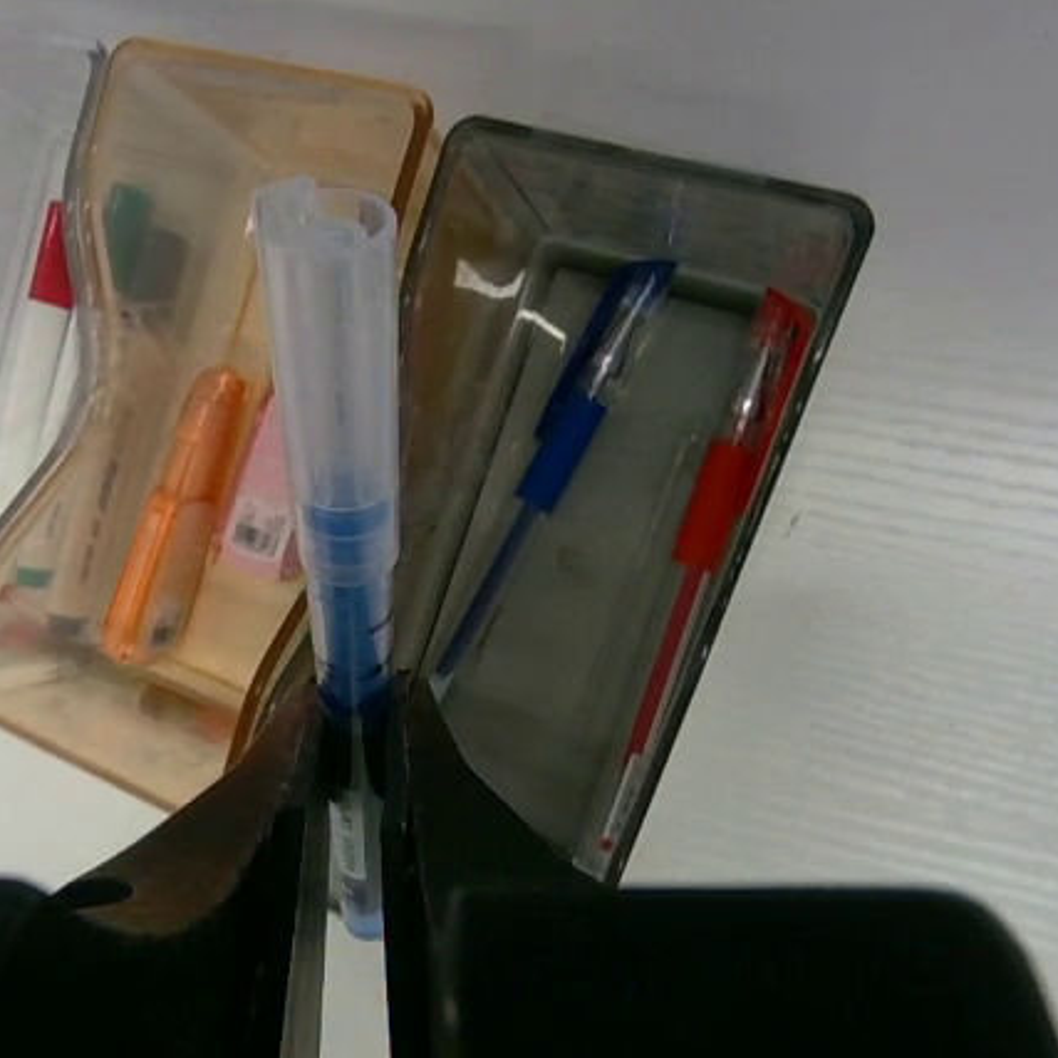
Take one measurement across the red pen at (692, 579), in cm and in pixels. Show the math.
Physical size ≈ 13.5 cm
Endpoints: (598, 845), (792, 301)
Apparent size = sqrt((792 - 598)^2 + (845 - 301)^2) = 578 px
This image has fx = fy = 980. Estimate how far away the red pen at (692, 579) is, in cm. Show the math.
Depth = focal length * physical size / apparent size = 980 * 13.5 / 578 = 22.9 cm
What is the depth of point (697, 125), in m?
0.23
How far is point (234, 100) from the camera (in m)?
0.22
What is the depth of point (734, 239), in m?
0.20
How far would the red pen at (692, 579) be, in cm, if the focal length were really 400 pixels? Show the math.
Depth = focal length * physical size / apparent size = 400 * 13.5 / 578 = 9.3 cm
